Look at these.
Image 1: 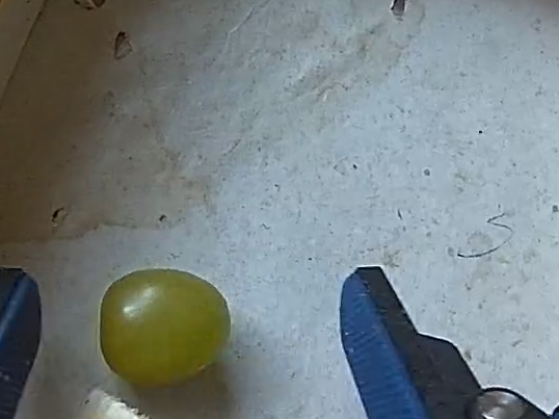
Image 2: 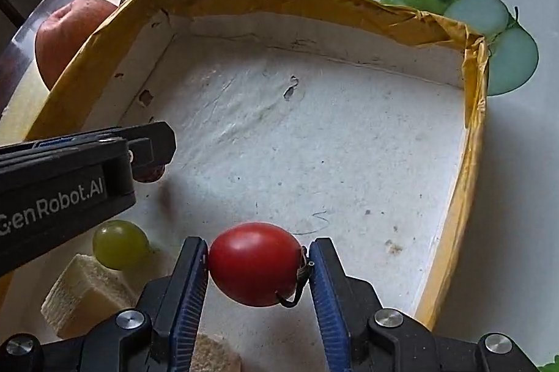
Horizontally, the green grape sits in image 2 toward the left.
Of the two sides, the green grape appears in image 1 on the left.
